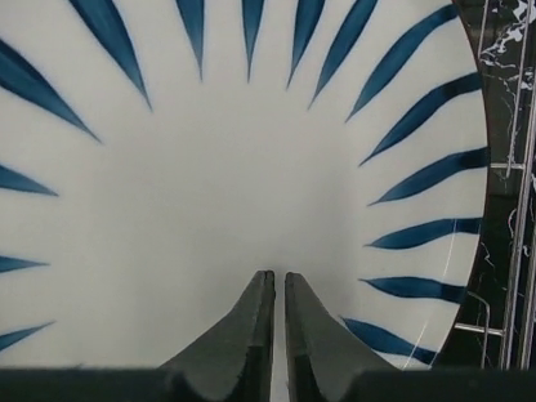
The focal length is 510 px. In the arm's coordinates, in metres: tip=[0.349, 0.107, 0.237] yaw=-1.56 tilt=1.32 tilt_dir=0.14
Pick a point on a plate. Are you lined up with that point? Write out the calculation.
Plate: pixel (137, 107)
Where the gripper would land if lowered vertically: (277, 285)
Offset right in the image ≈ -0.010 m
Offset up in the image ≈ 0.033 m
Image right, in the arm's axes = (cos(yaw), sin(yaw)) = (cos(-1.56), sin(-1.56)) = (0.011, -1.000)
Image up, in the arm's axes = (-sin(yaw), cos(yaw)) = (1.000, 0.011)
Move = offset right × image right + offset up × image up = -0.010 × (0.011, -1.000) + 0.033 × (1.000, 0.011) = (0.033, 0.010) m
New position = tip + move = (0.349, 0.107) + (0.033, 0.010) = (0.382, 0.117) m
Distance to move = √(0.033² + 0.010²) = 0.034 m
Lined up (within 0.02 m)? 0.034 ≥ 0.02, so no
